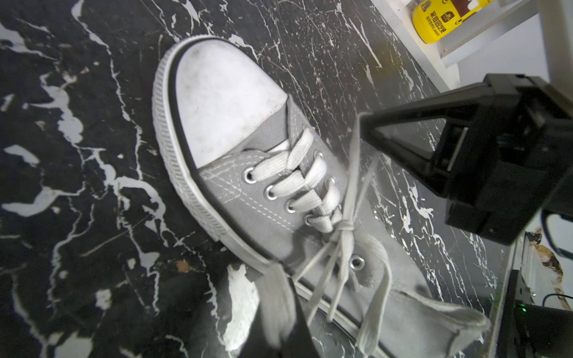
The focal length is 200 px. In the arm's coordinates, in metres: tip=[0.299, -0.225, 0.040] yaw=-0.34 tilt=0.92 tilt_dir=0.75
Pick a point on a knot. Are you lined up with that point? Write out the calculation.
Knot: pixel (345, 228)
Spot straight below the gripper: (252, 278)
Offset right in the image ≈ 0.047 m
Offset up in the image ≈ 0.027 m
Image right, in the arm's axes = (cos(yaw), sin(yaw)) = (cos(-0.34), sin(-0.34)) = (0.943, -0.333)
Image up, in the arm's axes = (-sin(yaw), cos(yaw)) = (0.333, 0.943)
Move = offset right × image right + offset up × image up = 0.047 × (0.943, -0.333) + 0.027 × (0.333, 0.943) = (0.053, 0.010) m
Goal = tip + move = (0.299, -0.225) + (0.053, 0.010) = (0.352, -0.215) m
Length of the move = √(0.053² + 0.010²) = 0.054 m
Lined up (within 0.02 m)? 0.054 ≥ 0.02, so no
